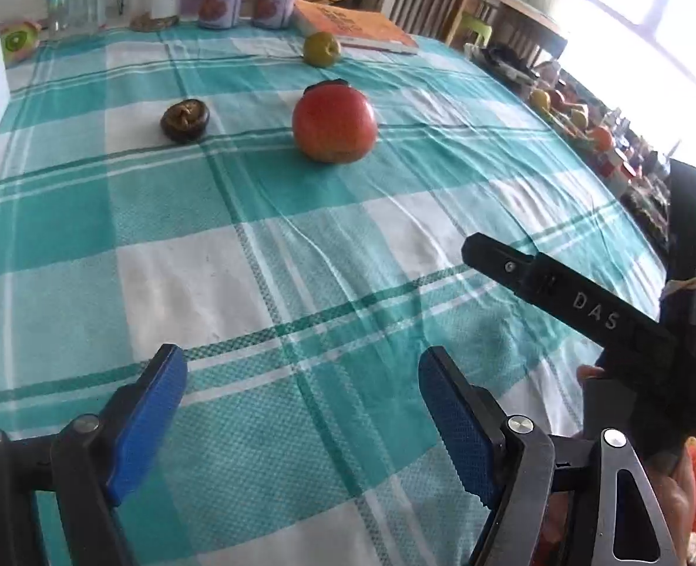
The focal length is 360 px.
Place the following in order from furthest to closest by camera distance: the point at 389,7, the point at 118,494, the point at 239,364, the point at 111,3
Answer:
1. the point at 389,7
2. the point at 111,3
3. the point at 239,364
4. the point at 118,494

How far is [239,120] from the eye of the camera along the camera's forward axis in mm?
288

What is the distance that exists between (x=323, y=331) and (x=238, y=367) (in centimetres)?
5.2

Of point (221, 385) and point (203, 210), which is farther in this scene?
point (203, 210)

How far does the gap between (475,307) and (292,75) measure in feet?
1.055

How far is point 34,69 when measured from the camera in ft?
0.839

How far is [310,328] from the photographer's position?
0.199 metres

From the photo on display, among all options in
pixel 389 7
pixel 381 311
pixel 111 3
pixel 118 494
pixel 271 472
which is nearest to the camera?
pixel 118 494

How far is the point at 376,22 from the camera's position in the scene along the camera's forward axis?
20.87 inches

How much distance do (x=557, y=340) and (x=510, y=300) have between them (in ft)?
0.182

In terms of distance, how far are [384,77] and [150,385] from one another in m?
0.475

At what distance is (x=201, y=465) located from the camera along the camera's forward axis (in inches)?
5.53

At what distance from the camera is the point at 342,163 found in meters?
0.283

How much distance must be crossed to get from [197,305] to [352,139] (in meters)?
0.161

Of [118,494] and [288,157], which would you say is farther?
[288,157]

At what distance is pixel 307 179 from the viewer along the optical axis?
26.9 centimetres

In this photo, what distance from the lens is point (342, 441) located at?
0.169 meters

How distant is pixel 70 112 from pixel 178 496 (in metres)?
0.329

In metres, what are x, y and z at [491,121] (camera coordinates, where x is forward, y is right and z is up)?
(0.463, 0.217, 0.227)

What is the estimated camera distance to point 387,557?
0.461 feet

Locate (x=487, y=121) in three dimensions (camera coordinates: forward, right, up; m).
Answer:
(0.457, 0.207, 0.224)

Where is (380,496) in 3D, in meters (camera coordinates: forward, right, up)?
(0.158, 0.019, -0.106)

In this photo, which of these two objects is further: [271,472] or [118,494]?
[271,472]
